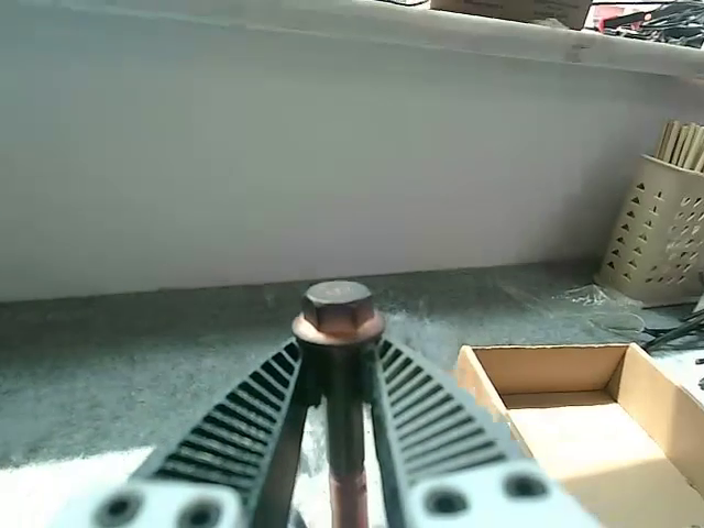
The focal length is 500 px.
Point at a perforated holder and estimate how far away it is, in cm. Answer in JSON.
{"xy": [660, 235], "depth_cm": 52.9}
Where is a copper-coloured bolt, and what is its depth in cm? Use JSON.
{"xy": [338, 311], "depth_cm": 11.5}
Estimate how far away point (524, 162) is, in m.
0.556
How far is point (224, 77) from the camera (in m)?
0.413
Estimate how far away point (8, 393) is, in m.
0.341
